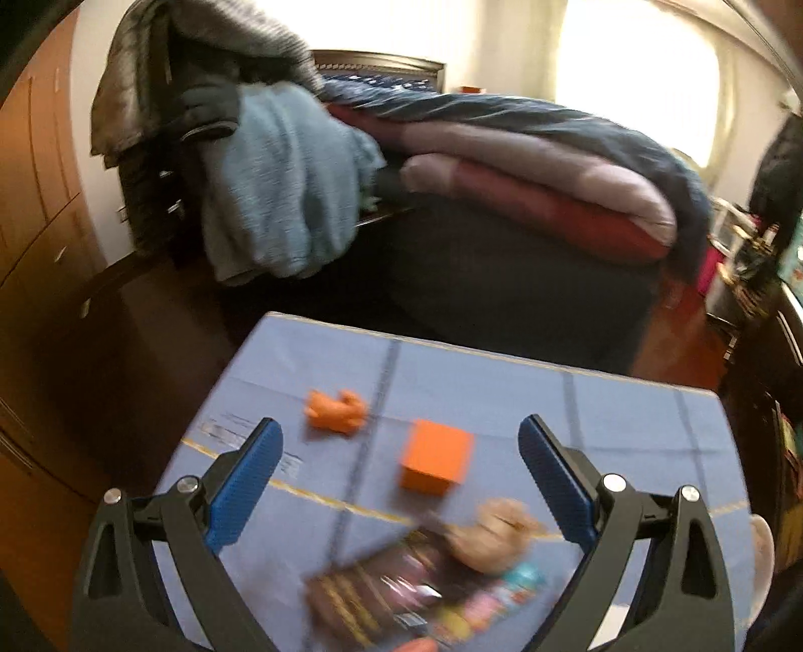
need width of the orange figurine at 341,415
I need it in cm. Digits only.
3.0
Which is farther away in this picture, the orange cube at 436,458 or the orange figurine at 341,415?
orange figurine
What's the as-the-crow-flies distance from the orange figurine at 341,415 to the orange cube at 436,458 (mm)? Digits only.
75
